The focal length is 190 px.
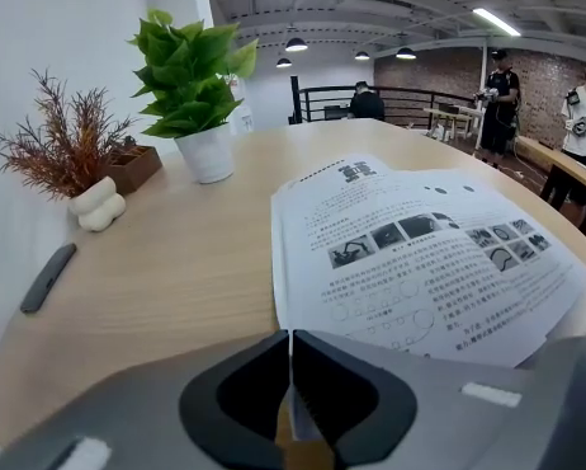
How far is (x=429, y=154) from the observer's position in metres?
0.355

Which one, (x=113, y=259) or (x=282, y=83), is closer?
(x=113, y=259)

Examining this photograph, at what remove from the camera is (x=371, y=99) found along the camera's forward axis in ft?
7.373

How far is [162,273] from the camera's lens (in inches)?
6.83

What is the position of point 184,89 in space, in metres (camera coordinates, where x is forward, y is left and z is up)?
(0.235, 0.169, 0.231)

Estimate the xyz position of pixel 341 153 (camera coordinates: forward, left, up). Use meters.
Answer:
(0.381, -0.103, 0.173)

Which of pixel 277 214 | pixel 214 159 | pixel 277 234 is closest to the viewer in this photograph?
pixel 277 234

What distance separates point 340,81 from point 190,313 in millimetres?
6932

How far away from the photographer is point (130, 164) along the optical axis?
379mm

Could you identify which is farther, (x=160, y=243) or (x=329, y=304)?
(x=160, y=243)

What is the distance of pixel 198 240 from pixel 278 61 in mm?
6495

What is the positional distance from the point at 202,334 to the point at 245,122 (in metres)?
2.140

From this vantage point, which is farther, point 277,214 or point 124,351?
point 277,214

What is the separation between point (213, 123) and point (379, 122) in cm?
70.3

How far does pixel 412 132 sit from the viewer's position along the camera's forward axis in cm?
53.4

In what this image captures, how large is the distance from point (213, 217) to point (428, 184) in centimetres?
29.0

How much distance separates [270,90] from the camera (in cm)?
477.9

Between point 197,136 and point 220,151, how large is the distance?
0.049 m

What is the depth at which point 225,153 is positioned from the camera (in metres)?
0.329

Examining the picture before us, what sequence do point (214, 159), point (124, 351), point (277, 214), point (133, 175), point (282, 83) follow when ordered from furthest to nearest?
point (282, 83) > point (133, 175) > point (214, 159) > point (277, 214) > point (124, 351)

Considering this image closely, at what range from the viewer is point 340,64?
4647 millimetres

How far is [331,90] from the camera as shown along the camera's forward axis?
2.989 meters

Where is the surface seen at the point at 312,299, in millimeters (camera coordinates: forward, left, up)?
(136, -15, -47)
